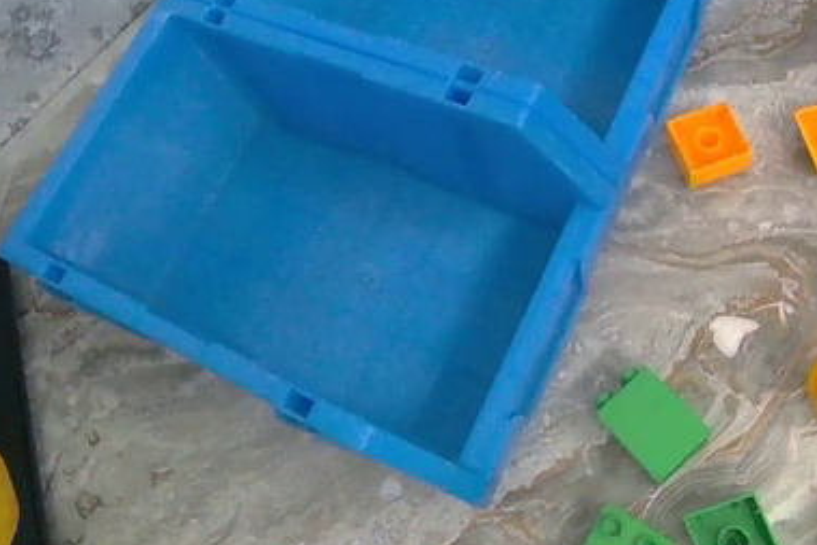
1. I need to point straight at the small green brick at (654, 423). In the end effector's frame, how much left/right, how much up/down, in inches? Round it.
right: 4 in, then down: 7 in
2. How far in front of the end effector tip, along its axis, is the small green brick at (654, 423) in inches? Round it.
8 in
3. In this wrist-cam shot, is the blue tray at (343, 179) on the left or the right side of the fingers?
left
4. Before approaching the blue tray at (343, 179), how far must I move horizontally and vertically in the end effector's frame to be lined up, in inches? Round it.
left: 2 in, then down: 5 in
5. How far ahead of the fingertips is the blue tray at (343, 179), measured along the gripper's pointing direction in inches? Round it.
14 in
